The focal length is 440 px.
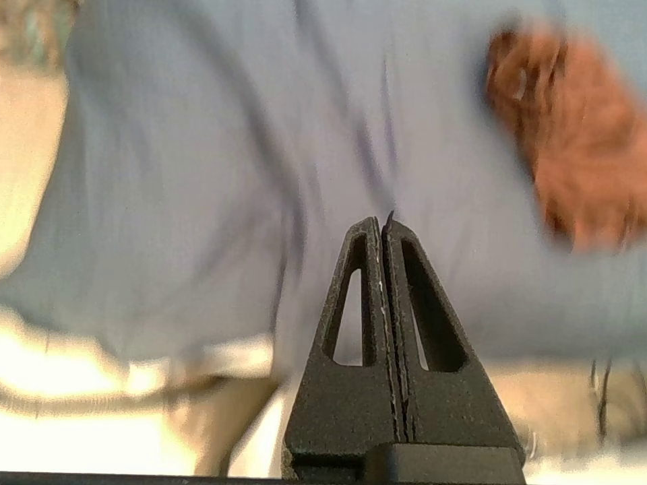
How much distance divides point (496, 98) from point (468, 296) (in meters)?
0.254

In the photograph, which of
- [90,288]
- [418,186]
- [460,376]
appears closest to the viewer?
[460,376]

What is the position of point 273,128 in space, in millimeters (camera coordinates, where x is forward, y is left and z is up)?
(396, 44, 103)

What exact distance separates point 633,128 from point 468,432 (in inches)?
24.80

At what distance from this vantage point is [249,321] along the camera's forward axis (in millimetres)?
354

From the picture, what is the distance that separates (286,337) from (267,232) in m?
0.091

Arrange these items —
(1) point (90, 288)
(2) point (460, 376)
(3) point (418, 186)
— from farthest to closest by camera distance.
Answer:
1. (3) point (418, 186)
2. (1) point (90, 288)
3. (2) point (460, 376)

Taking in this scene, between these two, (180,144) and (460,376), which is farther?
(180,144)

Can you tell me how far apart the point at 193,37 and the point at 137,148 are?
128 millimetres

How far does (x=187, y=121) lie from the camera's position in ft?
1.179

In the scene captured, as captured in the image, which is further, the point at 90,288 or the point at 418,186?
the point at 418,186

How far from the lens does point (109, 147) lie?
0.327 meters

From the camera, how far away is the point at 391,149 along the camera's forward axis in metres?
0.448

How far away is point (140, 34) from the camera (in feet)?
1.220

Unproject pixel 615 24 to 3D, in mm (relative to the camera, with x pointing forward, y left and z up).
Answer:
(713, -494, 369)

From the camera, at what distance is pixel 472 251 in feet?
1.452

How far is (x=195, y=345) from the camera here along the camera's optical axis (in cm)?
34.7

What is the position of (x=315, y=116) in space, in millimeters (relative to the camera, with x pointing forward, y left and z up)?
(421, 7, 121)

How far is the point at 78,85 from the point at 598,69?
2.035 ft

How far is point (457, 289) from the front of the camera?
1.397 feet

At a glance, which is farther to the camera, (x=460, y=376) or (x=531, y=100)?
(x=531, y=100)

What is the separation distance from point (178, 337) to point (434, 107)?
0.362 metres

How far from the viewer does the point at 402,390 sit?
3.02 inches
